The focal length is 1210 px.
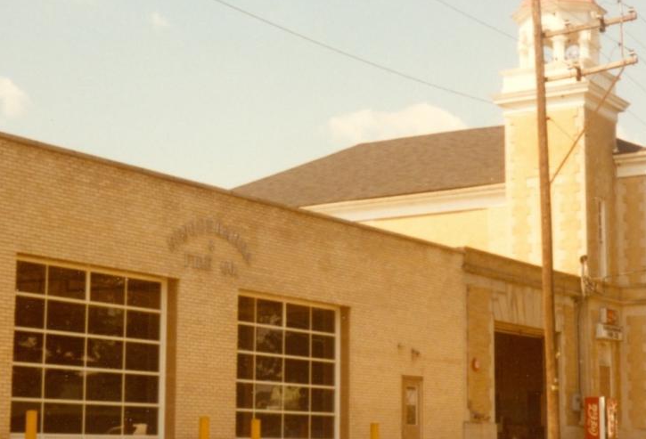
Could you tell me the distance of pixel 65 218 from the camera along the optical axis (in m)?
21.2

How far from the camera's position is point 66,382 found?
21.3 metres

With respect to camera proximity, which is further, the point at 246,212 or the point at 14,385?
the point at 246,212

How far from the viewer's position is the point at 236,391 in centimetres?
2486

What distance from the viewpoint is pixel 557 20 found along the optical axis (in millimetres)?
39469

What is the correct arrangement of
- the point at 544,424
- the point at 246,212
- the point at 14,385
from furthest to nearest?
the point at 544,424 → the point at 246,212 → the point at 14,385

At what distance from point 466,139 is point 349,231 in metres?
19.2

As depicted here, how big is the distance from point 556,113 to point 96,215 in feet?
69.8

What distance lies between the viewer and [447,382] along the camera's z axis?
31287mm

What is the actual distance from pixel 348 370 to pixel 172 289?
5.93m

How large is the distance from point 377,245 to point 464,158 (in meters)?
15.9

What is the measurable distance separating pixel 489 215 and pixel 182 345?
778 inches

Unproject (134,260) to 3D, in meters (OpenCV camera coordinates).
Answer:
(-3.50, 0.76, 22.46)

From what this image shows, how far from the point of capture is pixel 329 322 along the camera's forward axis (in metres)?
28.0

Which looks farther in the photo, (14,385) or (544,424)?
(544,424)

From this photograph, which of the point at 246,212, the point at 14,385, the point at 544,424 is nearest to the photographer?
the point at 14,385

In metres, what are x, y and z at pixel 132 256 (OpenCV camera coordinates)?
(-3.53, 0.68, 22.43)

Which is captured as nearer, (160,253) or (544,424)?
(160,253)

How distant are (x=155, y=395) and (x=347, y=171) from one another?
2507 centimetres

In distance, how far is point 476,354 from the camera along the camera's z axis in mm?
32646

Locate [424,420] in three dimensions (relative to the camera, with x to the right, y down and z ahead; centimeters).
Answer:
(252, 500, 3010)

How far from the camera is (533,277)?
1408 inches

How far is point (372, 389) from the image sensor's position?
2851 centimetres
